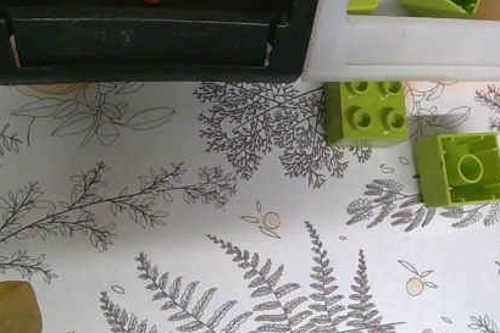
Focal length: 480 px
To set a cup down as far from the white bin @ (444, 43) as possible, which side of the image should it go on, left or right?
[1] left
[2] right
1
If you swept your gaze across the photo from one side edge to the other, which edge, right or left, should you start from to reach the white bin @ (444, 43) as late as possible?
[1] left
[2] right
1
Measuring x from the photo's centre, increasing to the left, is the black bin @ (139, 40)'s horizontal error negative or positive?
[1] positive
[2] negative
1
